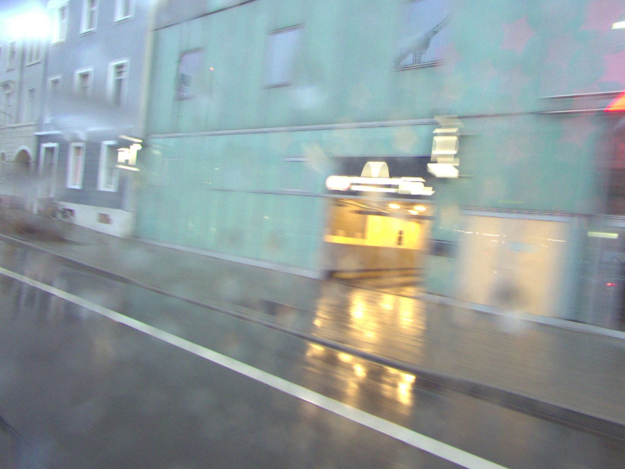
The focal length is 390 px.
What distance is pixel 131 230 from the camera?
17.9 metres

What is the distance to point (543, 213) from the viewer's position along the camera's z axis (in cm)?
842

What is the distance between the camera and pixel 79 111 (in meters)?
20.0

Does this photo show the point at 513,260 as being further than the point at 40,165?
No

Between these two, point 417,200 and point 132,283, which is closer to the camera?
point 132,283

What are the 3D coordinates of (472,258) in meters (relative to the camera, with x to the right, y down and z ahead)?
(3.95, 0.56, 9.31)

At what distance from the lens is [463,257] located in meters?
9.38

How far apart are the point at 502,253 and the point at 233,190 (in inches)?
369

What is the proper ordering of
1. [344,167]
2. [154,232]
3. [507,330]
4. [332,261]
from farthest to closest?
[154,232] > [332,261] > [344,167] > [507,330]

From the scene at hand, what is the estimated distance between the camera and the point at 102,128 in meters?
19.5

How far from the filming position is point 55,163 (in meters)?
22.5

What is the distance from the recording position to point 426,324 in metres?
7.44

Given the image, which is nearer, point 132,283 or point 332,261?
point 132,283

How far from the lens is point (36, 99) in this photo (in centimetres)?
2483

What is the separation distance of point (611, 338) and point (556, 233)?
2326mm

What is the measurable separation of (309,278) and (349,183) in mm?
3055

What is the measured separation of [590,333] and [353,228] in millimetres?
25560

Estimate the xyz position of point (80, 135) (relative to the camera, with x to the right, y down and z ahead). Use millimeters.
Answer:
(-11654, -4770, 20310)

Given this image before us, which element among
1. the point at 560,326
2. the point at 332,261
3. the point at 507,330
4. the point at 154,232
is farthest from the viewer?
the point at 154,232

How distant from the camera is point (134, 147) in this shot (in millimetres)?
17280

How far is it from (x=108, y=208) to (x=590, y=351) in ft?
63.3

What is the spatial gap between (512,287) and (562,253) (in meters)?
1.26

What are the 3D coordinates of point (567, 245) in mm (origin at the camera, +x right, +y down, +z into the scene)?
(5569, 230, 8103)
